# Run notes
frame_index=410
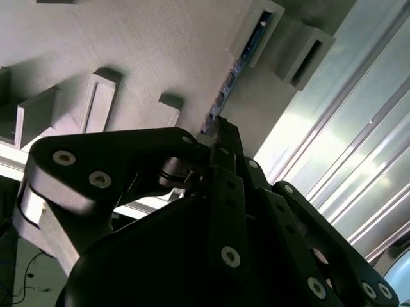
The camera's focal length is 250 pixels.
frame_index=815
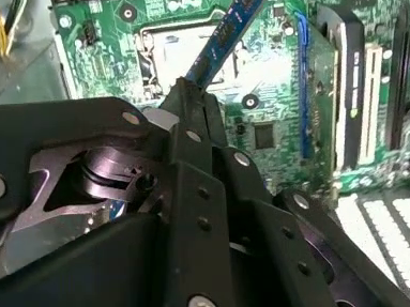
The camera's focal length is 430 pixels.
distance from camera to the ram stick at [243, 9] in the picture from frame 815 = 17.8 centimetres.
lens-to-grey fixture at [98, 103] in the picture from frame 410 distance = 18.0 centimetres.
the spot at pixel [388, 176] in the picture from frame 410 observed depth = 23.1 centimetres.
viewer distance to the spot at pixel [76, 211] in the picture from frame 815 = 10.9 centimetres.
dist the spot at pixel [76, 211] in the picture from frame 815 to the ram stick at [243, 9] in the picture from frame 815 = 11.4 centimetres.
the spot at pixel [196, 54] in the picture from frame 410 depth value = 17.3 centimetres.
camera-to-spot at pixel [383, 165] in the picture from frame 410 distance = 22.5 centimetres.
